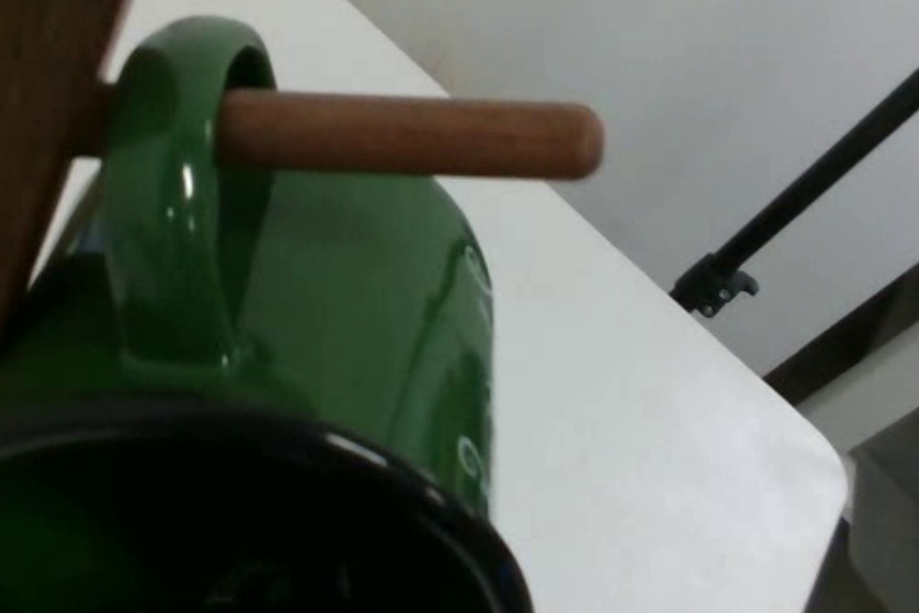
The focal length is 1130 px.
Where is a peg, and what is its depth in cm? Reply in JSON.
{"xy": [408, 135], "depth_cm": 14.0}
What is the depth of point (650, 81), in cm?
97.3
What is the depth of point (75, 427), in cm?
13.7
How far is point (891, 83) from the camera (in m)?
0.887
